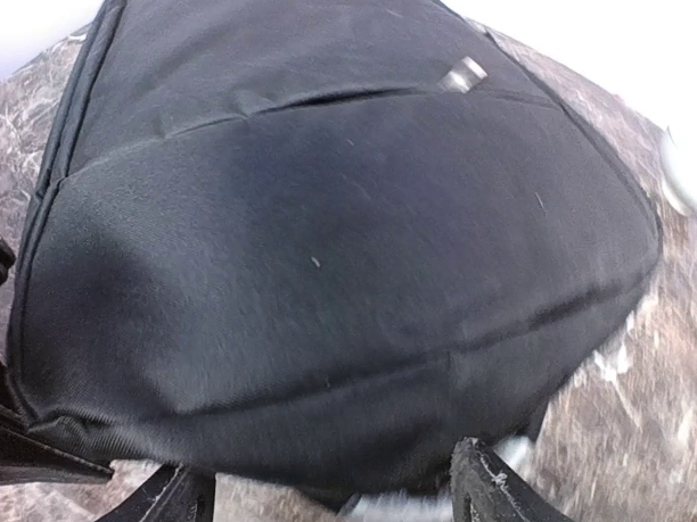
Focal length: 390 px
Q1. Check whether the point at (565, 96) lies at a greater depth than the point at (29, 141). Return a boolean.
A1. True

Q2. What's the depth to the point at (550, 456)? In cm, please. Leave out the unit.
A2. 18.3

Q3. Need the closer of the point at (314, 520) and the point at (590, 5) to the camera.
A3. point at (314, 520)

Q4. In terms of depth, which comes first from the camera: the point at (42, 485) or the point at (16, 157)?
A4. point at (42, 485)

Q5. how far is it the point at (42, 485) to the point at (29, 141)
In cm, please. Leave out the unit.
A5. 30.7

Q6. How much is the distance from the point at (565, 96) to the point at (16, 157)? In cm, please. Leave out the unit.
A6. 56.9

Q7. How far apart, point to point, are the point at (550, 456) and the point at (314, 520)? In cm, please. Leave out the unit.
A7. 13.4

